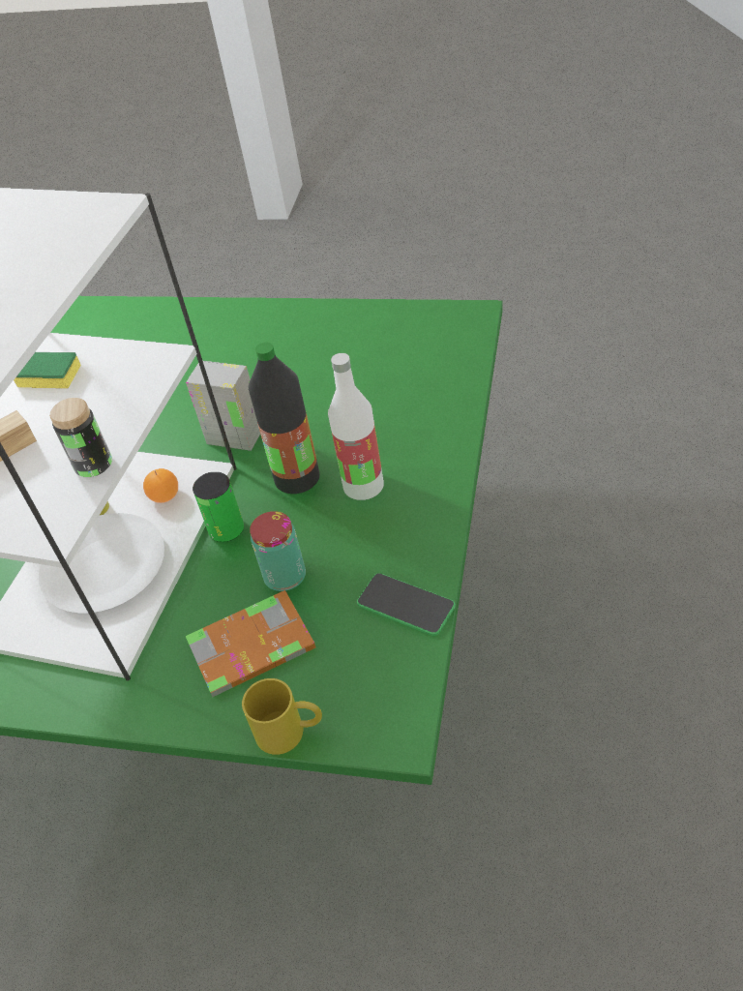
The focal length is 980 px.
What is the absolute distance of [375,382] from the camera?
79.18 inches

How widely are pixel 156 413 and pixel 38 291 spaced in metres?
0.307

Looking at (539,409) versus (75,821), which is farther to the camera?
(539,409)

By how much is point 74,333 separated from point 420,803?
4.294 ft

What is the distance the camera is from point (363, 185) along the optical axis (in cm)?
384.6

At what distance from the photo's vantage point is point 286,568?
162.4 centimetres

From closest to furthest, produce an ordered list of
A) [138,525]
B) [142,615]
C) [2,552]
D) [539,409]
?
1. [2,552]
2. [142,615]
3. [138,525]
4. [539,409]

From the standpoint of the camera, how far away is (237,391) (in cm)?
181.9

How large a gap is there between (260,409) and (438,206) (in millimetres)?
2249

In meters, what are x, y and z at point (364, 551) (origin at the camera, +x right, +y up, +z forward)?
(-0.013, -0.097, 1.709)

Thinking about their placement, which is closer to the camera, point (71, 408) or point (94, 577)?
point (71, 408)

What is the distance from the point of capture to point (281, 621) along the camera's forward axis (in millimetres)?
1610

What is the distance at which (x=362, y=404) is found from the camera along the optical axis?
65.15 inches

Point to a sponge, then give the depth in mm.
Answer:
(48, 371), 1623 mm

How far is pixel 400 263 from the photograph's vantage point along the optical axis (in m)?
3.451

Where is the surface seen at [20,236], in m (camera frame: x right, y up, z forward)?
(-0.510, 0.376, 1.421)

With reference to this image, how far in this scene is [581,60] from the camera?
435.2cm

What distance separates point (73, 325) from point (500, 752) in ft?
4.514
